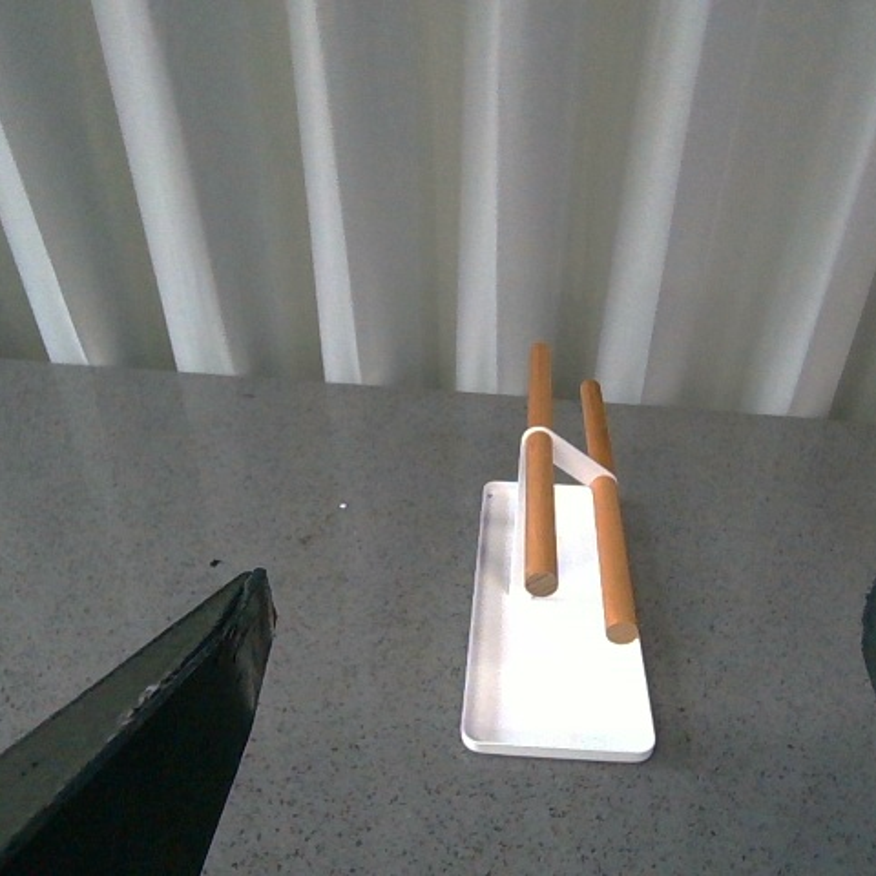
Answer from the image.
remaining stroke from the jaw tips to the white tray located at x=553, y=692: 22 centimeters
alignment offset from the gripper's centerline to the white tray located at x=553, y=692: right by 3 centimeters / down by 26 centimeters
